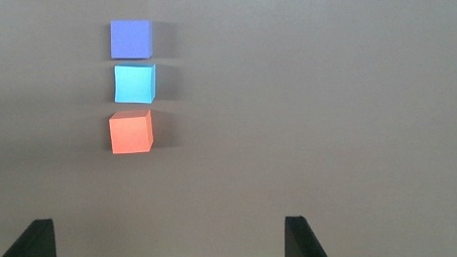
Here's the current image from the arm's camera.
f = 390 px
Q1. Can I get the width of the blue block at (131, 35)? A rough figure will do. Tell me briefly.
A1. Probably around 6 cm.

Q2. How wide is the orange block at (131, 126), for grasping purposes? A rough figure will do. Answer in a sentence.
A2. That'd be about 7 cm.

